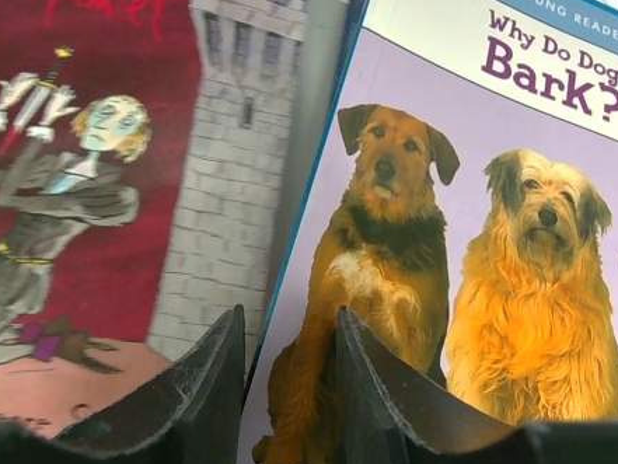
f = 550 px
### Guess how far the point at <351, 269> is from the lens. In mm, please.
Approximately 166 mm.

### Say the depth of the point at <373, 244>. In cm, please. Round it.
Approximately 17 cm.

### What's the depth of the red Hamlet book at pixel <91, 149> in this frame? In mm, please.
Approximately 158 mm.

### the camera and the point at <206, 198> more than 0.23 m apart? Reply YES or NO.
NO.

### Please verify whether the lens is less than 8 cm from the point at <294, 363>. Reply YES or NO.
NO.

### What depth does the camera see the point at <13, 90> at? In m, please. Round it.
Approximately 0.15 m.

